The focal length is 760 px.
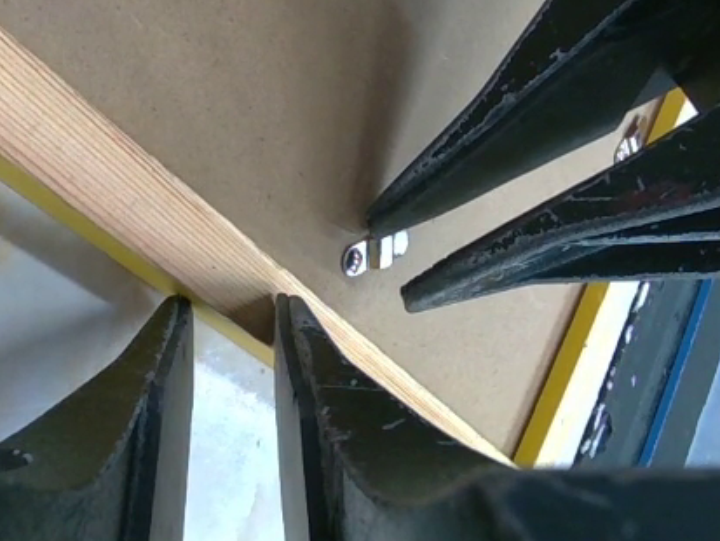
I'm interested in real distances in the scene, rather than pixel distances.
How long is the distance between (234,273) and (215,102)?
0.032 metres

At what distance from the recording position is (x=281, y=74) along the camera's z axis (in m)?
0.150

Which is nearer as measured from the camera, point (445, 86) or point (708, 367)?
point (445, 86)

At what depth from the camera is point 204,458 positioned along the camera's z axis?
17.1 cm

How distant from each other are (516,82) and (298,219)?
52 mm

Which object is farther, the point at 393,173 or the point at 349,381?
the point at 393,173

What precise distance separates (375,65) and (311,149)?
0.088 ft

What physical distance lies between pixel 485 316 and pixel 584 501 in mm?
197

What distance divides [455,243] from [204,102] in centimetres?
9.9

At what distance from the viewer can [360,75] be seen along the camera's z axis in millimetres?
168

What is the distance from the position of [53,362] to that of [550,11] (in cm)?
11.2

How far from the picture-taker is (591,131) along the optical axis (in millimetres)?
179

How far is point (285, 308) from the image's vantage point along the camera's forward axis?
13.7cm

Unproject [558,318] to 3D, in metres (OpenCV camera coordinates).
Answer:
(0.065, 0.015, 0.267)

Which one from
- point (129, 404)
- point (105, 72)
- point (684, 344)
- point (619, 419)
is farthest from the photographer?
point (684, 344)

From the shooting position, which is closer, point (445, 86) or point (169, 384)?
point (169, 384)

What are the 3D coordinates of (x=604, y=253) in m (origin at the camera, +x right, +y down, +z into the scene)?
(0.051, -0.004, 0.170)

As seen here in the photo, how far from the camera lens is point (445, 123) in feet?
0.644

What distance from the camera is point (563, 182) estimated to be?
0.844 feet

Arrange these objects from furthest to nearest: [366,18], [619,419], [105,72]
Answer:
1. [619,419]
2. [366,18]
3. [105,72]

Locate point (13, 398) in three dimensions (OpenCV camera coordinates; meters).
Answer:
(-0.063, 0.024, 0.130)

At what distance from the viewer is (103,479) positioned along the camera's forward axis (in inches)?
2.68

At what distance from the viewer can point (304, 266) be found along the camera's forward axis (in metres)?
0.167
